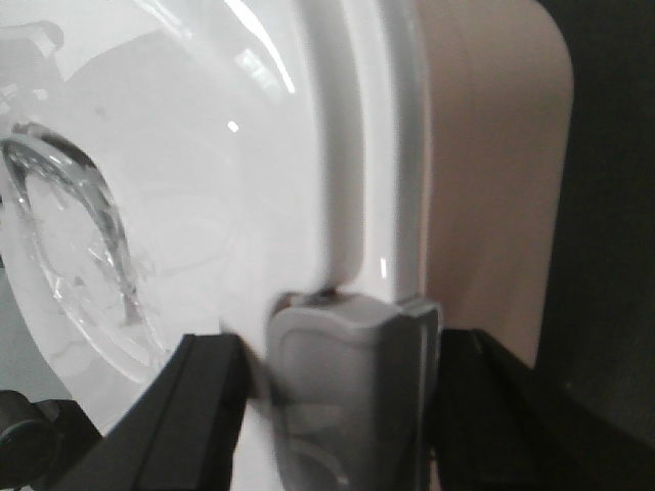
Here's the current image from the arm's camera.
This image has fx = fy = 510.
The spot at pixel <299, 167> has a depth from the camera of 3.3in.
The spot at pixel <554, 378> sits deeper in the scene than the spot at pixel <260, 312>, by 3.3in.
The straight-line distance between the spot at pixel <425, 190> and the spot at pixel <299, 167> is 0.9in.
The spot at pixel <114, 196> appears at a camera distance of 5.6in.
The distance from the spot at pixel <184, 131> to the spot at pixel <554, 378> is 6.0in.
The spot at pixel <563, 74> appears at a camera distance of 4.6in.
